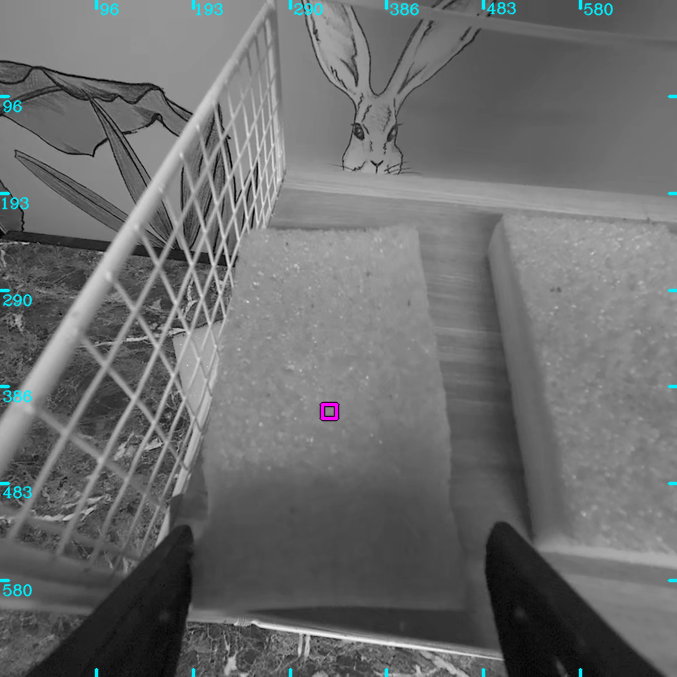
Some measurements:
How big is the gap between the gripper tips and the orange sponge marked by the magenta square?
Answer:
1.2 inches
